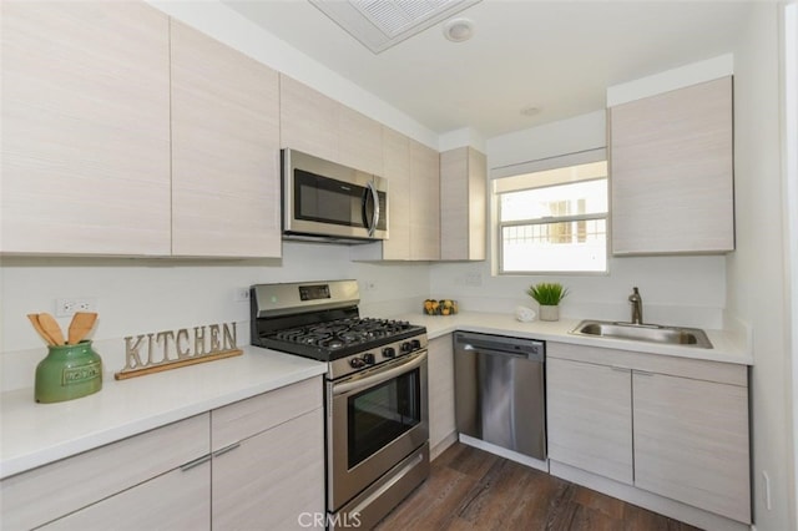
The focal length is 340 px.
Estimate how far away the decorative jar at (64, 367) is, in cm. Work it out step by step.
Edges: (35, 371), (102, 371)
Real size ≈ 22.8 cm
Apparent size = 102 − 35 = 67 px
Depth = focal length × real size ÷ apparent size = 340 × 22.8 ÷ 67 = 115.7 cm
